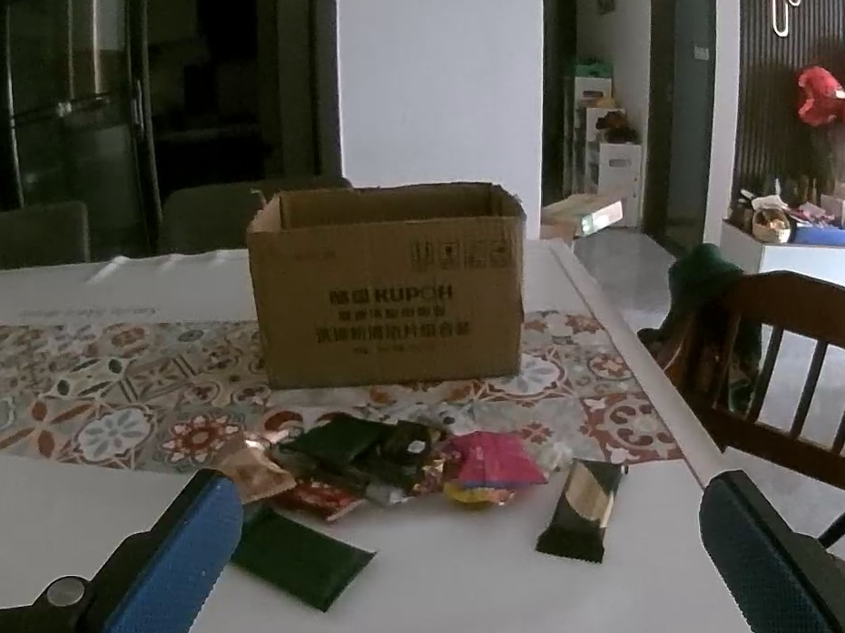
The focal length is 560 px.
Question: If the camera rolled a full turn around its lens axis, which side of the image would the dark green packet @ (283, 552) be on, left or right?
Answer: left

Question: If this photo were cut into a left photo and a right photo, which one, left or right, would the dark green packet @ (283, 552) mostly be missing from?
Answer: right

